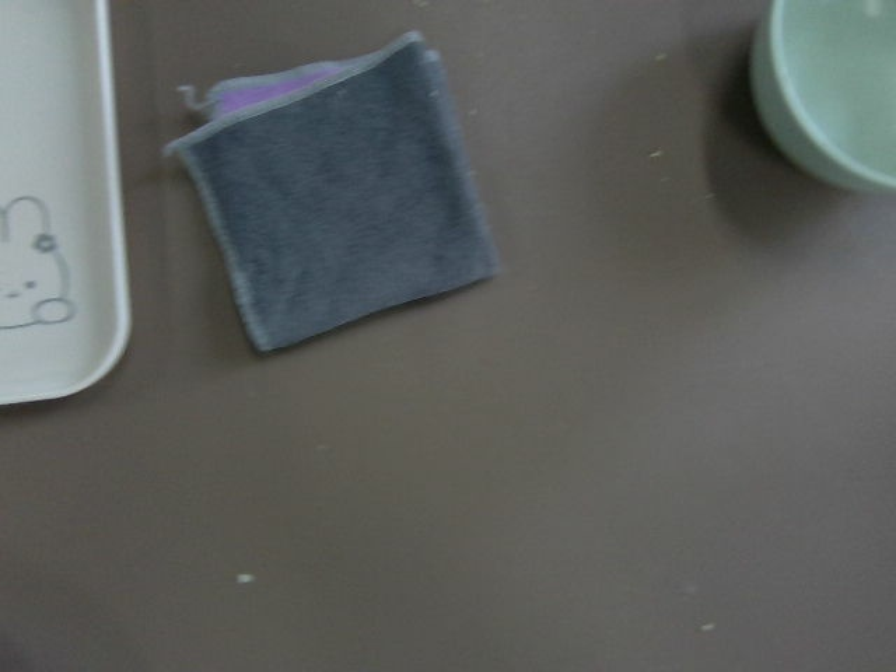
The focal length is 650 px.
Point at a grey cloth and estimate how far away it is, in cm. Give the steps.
Location: (336, 196)
Edge pixels: (214, 228), (459, 145)
Apparent size = √((459 − 214)² + (228 − 145)²) = 259 px
Real size ≈ 12.6 cm
Depth = focal length × real size ÷ apparent size = 650 × 12.6 ÷ 259 = 31.6 cm
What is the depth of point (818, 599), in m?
0.32
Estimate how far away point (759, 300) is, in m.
0.33
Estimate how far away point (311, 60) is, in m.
0.32
